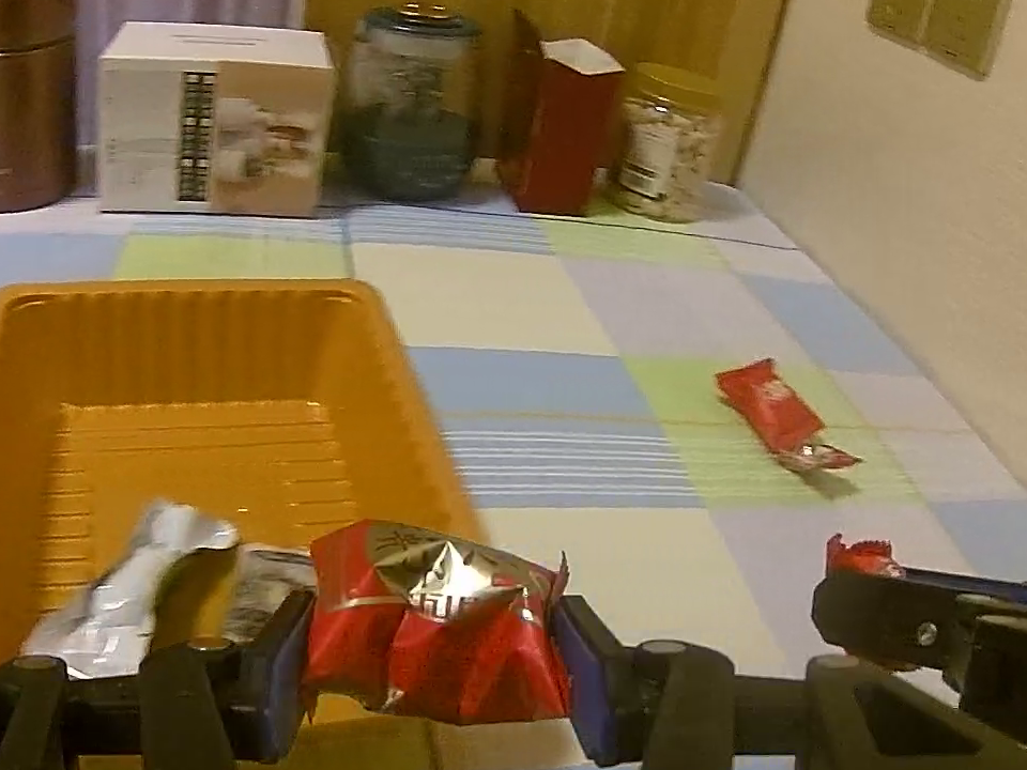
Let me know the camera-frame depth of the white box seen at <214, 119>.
57.0 cm
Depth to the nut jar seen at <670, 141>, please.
69.2 cm
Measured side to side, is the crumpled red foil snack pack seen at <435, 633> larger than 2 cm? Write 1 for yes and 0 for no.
1
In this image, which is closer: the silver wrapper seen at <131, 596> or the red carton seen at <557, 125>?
The silver wrapper
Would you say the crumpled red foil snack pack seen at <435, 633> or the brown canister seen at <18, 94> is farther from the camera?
The brown canister
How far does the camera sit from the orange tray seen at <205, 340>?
42.0 cm
